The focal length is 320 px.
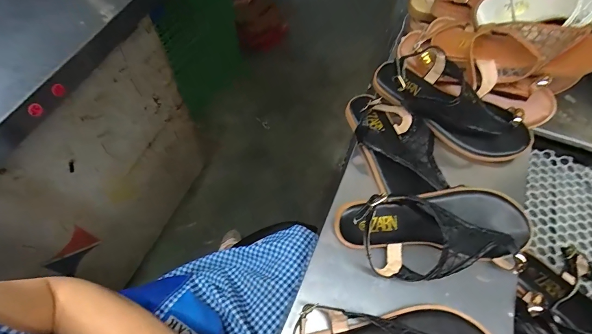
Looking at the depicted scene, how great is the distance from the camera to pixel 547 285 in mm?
396

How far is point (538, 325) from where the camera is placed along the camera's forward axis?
353mm

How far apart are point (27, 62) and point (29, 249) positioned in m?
0.370

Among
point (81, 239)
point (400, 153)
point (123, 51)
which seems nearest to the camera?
point (400, 153)

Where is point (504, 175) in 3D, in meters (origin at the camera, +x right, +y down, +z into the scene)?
(0.314, 0.013, 0.477)

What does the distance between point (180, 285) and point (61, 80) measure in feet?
1.287

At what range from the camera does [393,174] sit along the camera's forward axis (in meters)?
0.435

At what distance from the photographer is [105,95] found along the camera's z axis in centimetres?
66.0

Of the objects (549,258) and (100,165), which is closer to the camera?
(549,258)

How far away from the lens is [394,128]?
18.56 inches

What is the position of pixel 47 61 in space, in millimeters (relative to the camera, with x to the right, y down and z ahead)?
(-405, -171, 518)

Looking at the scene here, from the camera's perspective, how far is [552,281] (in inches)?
15.71

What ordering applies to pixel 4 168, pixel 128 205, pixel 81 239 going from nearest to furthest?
pixel 4 168
pixel 81 239
pixel 128 205

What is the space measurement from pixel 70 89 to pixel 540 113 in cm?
76.0

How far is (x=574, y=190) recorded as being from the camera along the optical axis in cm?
48.9

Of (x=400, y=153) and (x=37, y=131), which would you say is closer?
(x=400, y=153)

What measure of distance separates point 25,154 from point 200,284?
376mm

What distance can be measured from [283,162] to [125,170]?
26.16 inches

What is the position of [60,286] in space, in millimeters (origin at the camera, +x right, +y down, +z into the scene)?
(-226, 115, 305)

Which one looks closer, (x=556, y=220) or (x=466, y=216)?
(x=466, y=216)

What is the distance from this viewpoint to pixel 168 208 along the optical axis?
3.371 feet

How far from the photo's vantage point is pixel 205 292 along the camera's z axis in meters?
0.509
